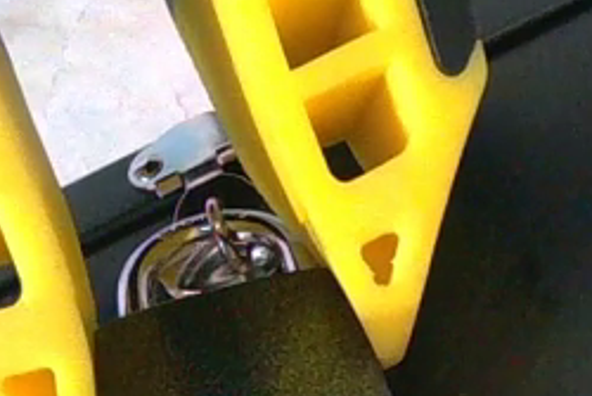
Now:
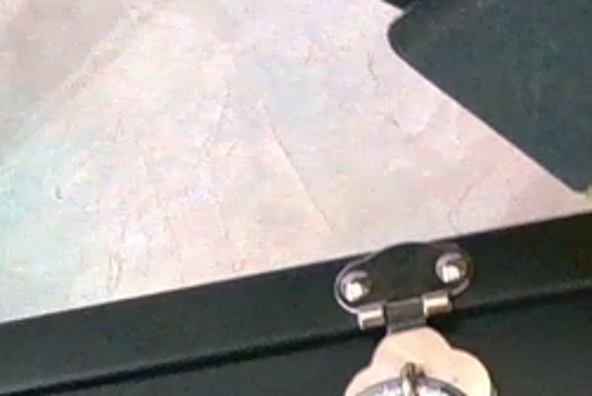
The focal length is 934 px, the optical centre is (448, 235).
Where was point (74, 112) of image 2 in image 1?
out of view
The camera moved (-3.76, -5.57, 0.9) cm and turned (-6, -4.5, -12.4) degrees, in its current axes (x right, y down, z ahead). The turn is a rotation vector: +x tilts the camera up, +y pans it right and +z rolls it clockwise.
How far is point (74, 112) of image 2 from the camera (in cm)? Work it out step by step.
In image 1: out of view, so can't triangulate
Depth ≈ 46.2 cm
